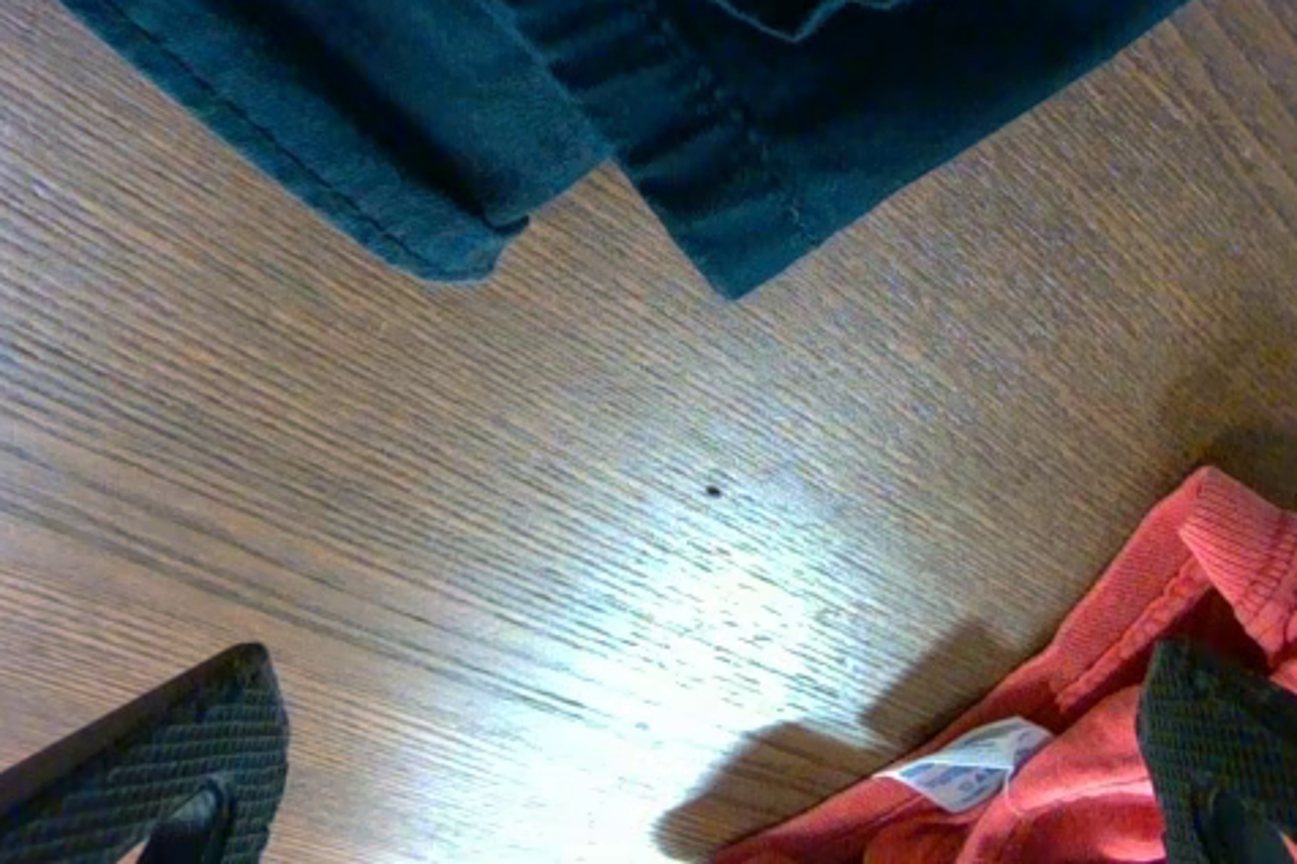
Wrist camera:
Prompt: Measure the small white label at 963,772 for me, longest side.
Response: It's 34 mm long.

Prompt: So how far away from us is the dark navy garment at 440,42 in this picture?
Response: That's 90 mm.

